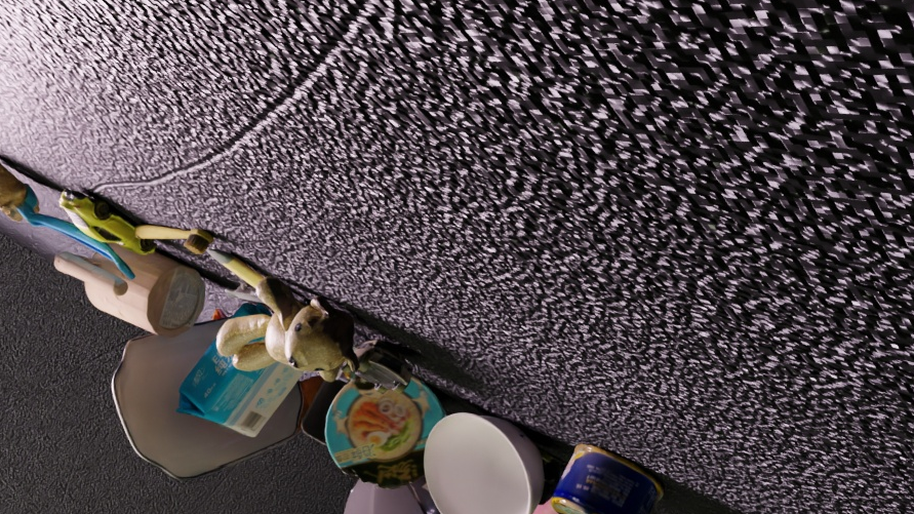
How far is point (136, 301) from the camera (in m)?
0.942
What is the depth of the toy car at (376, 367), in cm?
75.7
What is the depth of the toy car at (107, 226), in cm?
89.2
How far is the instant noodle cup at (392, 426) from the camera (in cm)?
91.3
